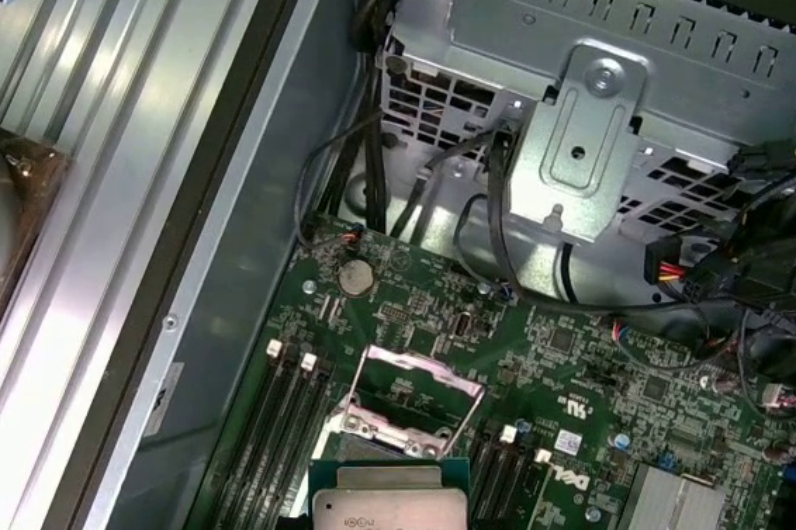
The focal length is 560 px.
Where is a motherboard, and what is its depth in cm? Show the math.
Pixel: (627, 475)
Opposite edges: (237, 399), (774, 503)
Apparent size = sqrt((774 - 237)**2 + (503 - 399)**2) = 547 px
True size ~ 30.6 cm
Depth = focal length * true size / apparent size = 560 * 30.6 / 547 = 31.3 cm
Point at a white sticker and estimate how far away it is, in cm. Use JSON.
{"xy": [568, 442], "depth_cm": 31.3}
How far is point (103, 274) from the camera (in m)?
0.339
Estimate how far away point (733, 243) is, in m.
0.238
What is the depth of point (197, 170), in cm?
17.7
